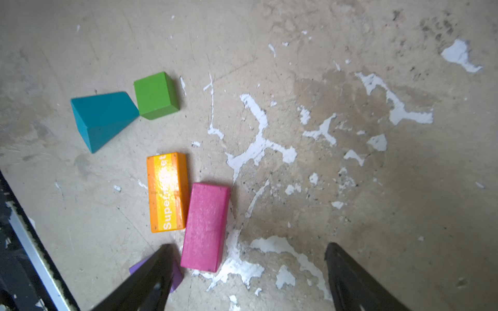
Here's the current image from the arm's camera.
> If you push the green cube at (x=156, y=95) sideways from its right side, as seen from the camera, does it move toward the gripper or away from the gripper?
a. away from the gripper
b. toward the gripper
a.
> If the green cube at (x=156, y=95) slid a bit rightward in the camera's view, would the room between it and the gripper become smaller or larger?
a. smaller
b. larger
a.
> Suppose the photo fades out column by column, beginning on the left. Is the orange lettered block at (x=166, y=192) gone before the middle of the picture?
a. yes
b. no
a.
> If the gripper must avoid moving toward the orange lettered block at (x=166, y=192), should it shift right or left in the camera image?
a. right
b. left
a.
